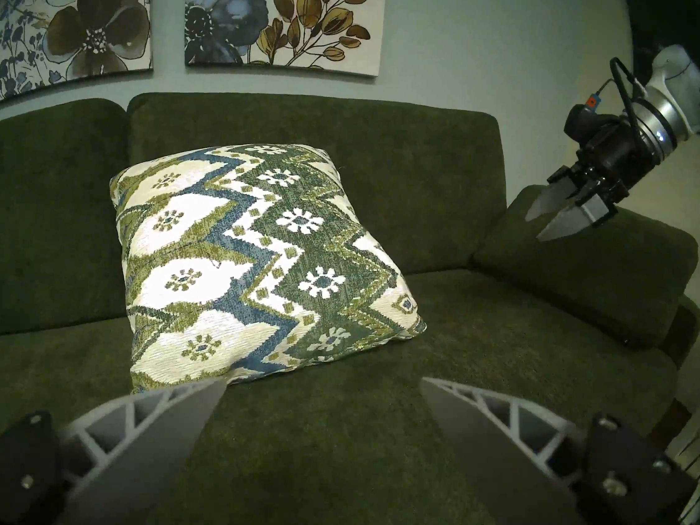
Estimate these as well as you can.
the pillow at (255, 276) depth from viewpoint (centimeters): 35
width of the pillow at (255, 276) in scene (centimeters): 35
